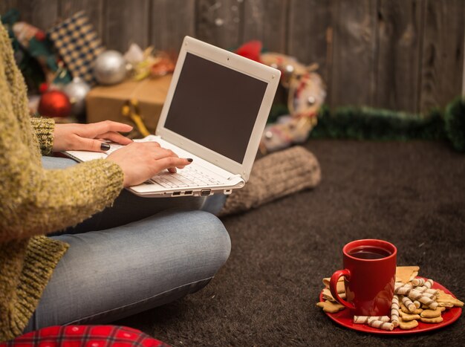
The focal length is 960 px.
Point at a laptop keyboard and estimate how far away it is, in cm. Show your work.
Pixel: (176, 177)
Endpoints: (105, 152), (219, 183)
Size in the image = sqrt((219 - 105)^2 + (183 - 152)^2) = 118 px
Real size: about 19.0 cm
Depth = focal length * real size / size in the image = 960 * 19.0 / 118 = 154.6 cm
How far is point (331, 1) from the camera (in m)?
2.601
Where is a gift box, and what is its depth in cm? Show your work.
Pixel: (125, 95)
Endpoints: (86, 108), (166, 95)
Size in the image = sqrt((166 - 86)^2 + (108 - 95)^2) = 81 px
Real size: about 20.3 cm
Depth = focal length * real size / size in the image = 960 * 20.3 / 81 = 240.6 cm
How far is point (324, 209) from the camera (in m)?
2.097
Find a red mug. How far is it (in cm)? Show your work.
Pixel: (367, 277)
Endpoints: (363, 315), (371, 239)
Size in the image = sqrt((371 - 363)^2 + (315 - 239)^2) = 76 px
Real size: about 11.8 cm
Depth = focal length * real size / size in the image = 960 * 11.8 / 76 = 149.1 cm
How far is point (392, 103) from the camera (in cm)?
265.0
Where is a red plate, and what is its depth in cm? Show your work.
Pixel: (420, 328)
Endpoints: (328, 316), (460, 313)
Size in the image = sqrt((460 - 328)^2 + (316 - 313)^2) = 132 px
Real size: about 20.9 cm
Depth = focal length * real size / size in the image = 960 * 20.9 / 132 = 152.0 cm
